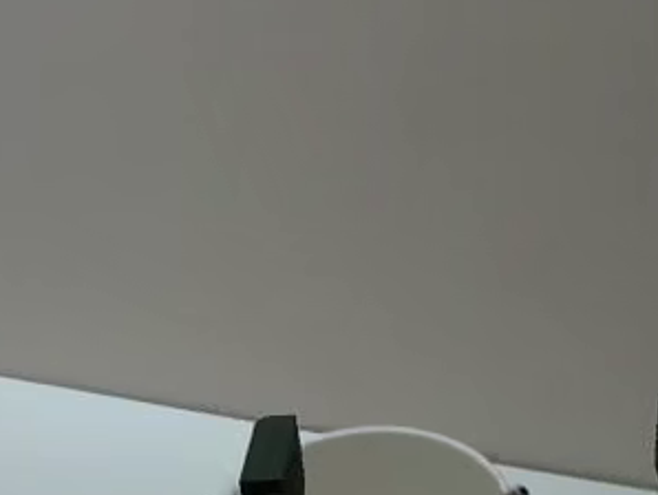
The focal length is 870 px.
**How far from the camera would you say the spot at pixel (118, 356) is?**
20.8 inches

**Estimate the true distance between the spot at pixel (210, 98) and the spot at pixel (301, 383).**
6.2 inches

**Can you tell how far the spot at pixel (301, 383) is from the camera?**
18.6 inches

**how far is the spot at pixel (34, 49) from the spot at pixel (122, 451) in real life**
8.3 inches

